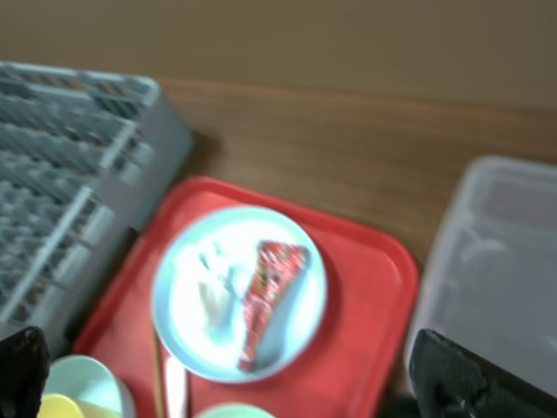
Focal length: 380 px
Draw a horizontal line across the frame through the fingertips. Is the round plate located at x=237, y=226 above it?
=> Yes.
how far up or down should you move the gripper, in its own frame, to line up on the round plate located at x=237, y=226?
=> Down 0.127 m.
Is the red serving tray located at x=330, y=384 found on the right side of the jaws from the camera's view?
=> Yes.
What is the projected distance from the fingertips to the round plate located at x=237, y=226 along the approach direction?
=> 0.313 m.
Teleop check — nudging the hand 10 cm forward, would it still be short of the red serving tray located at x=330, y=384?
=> Yes.
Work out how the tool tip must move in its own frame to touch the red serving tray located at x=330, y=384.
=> Right 0.090 m / down 0.214 m / forward 0.171 m.
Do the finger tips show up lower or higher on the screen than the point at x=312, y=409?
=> Higher.
